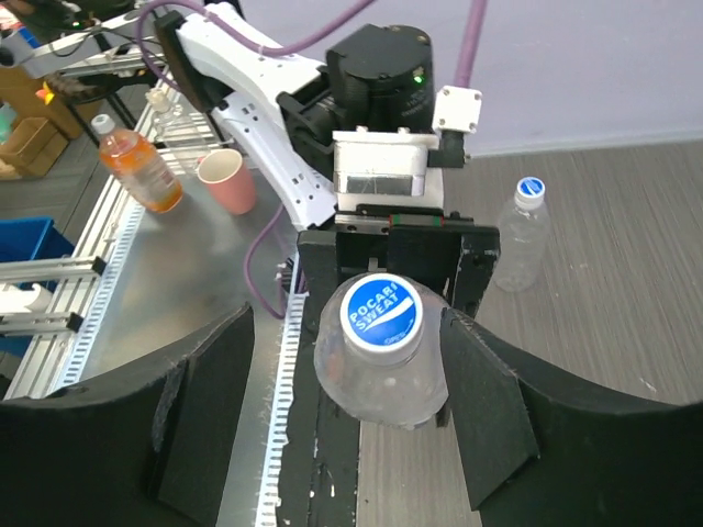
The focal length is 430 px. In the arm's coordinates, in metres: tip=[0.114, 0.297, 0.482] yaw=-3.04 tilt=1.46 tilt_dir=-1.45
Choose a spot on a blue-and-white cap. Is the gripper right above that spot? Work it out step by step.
Blue-and-white cap: pixel (379, 311)
Going straight down, the gripper lands at: (404, 482)
Offset right in the picture: about 0.012 m (measured parallel to the ground, though from here the point appears left of the landing spot)
Offset up in the picture: about 0.001 m
Picture right, in the arm's axes = (cos(yaw), sin(yaw)) = (cos(-3.04), sin(-3.04)) = (-0.995, -0.101)
Picture up, in the arm's axes = (-sin(yaw), cos(yaw)) = (0.101, -0.995)
Move = offset right * picture right + offset up * picture up = 0.012 * (-0.995, -0.101) + 0.001 * (0.101, -0.995) = (-0.012, -0.002) m
Goal = tip + move = (0.114, 0.297) + (-0.012, -0.002) = (0.102, 0.295) m
Distance to move = sqrt((-0.012)^2 + (-0.002)^2) = 0.012 m
Lined up (within 0.02 m)? 0.012 < 0.02, so yes
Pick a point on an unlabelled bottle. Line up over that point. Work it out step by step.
Unlabelled bottle: pixel (520, 235)
Going straight down, the gripper lands at: (404, 482)
Offset right in the picture: about 0.162 m
Offset up in the picture: about 0.253 m
Picture right, in the arm's axes = (cos(yaw), sin(yaw)) = (cos(-3.04), sin(-3.04)) = (-0.995, -0.101)
Picture up, in the arm's axes = (-sin(yaw), cos(yaw)) = (0.101, -0.995)
Move = offset right * picture right + offset up * picture up = 0.162 * (-0.995, -0.101) + 0.253 * (0.101, -0.995) = (-0.136, -0.268) m
Goal = tip + move = (0.114, 0.297) + (-0.136, -0.268) = (-0.022, 0.029) m
Distance to move = sqrt((-0.136)^2 + (-0.268)^2) = 0.301 m
Lined up before the move (within 0.02 m)? 0.301 >= 0.02, so no
